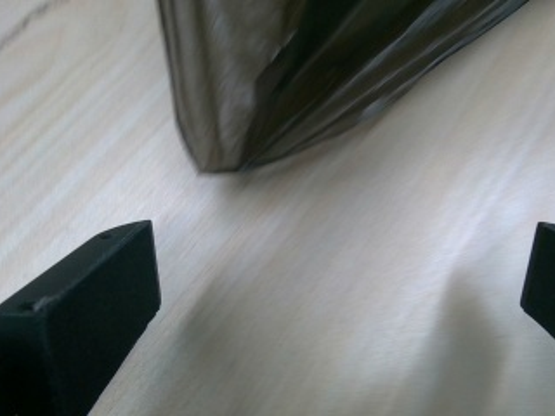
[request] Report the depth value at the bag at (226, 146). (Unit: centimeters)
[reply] 10.4 cm.
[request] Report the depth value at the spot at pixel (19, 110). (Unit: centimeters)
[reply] 14.0 cm.
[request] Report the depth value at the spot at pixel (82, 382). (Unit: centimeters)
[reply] 6.3 cm.
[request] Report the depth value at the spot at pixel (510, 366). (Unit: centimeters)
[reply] 9.9 cm.
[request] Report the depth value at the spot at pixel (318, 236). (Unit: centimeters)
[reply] 11.6 cm.
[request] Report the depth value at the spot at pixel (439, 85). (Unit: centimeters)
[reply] 13.2 cm.
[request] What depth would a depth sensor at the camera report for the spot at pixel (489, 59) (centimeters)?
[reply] 13.5 cm.
